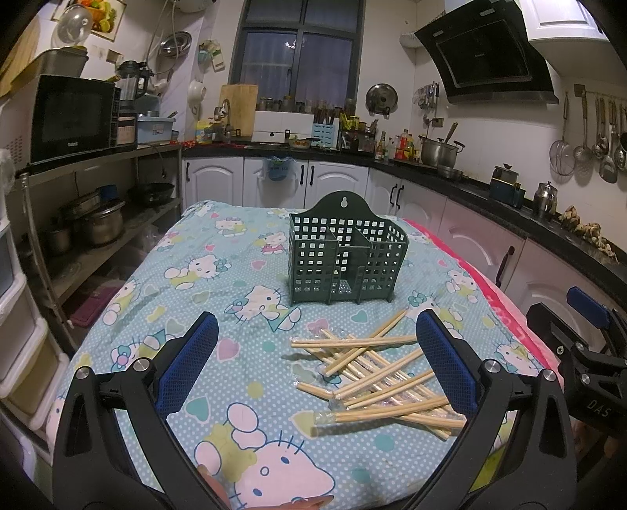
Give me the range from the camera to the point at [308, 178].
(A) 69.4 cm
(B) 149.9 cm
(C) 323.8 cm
(B)
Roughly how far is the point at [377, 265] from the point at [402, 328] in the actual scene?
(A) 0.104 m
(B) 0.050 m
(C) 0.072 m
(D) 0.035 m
(A)
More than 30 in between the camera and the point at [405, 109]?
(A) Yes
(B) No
(A)
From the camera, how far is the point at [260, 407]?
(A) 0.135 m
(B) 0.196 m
(B)
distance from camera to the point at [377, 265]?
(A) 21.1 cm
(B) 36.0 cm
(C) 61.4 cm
(B)
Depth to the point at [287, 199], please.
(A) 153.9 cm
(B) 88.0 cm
(A)
